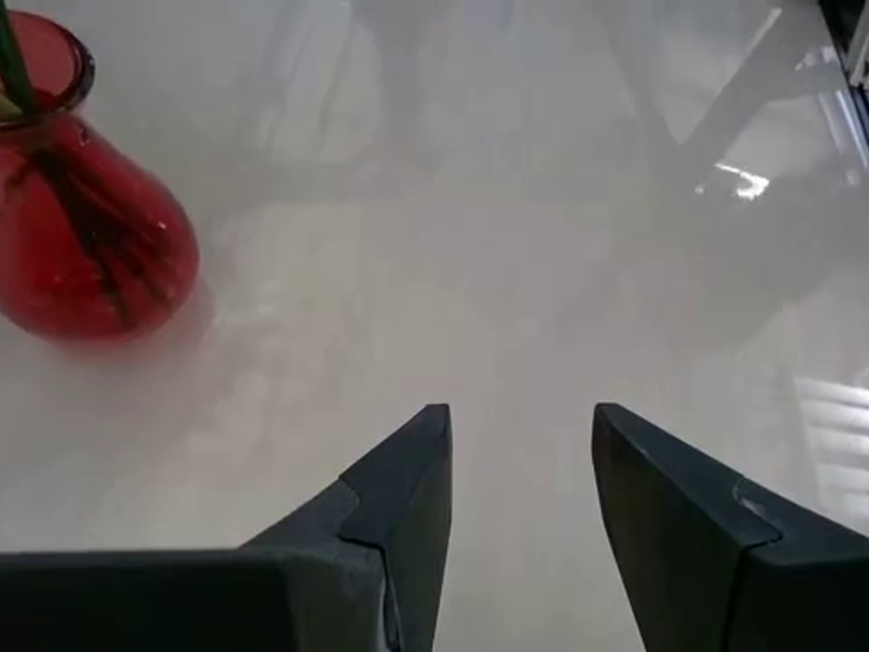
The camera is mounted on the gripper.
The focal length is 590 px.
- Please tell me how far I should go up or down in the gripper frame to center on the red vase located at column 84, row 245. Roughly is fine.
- 2 cm up
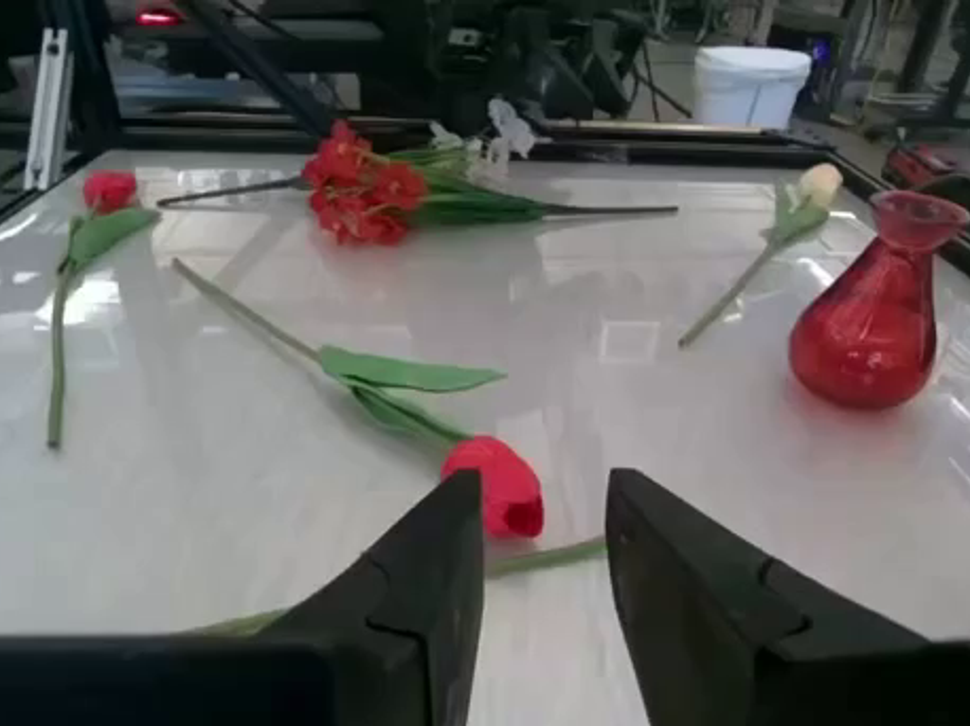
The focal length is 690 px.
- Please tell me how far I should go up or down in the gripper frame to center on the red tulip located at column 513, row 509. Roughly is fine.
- 8 cm down
